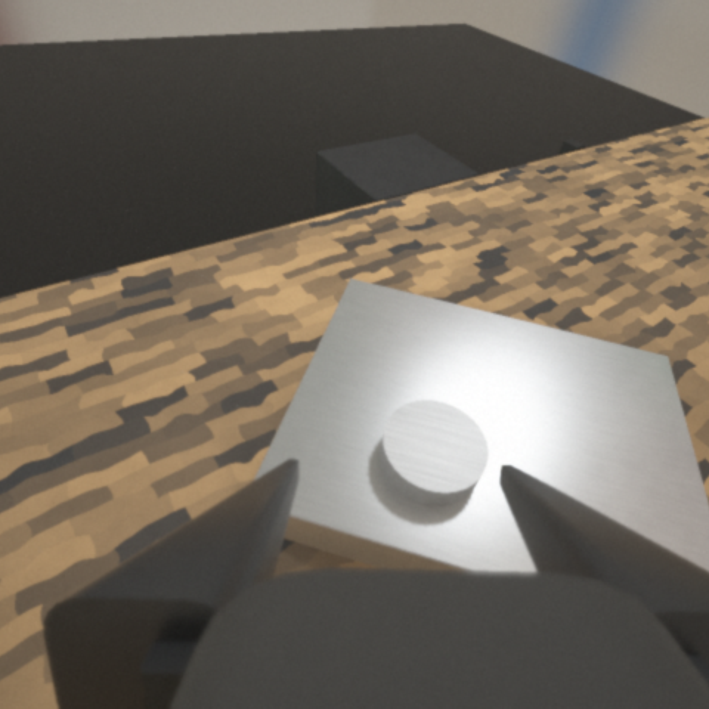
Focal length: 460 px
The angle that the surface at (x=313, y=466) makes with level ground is 0°.
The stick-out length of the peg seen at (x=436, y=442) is 1.2 centimeters.
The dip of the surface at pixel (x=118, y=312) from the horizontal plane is 0°.
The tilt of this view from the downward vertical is 43°.
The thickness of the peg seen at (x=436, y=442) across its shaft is 4.4 centimeters.
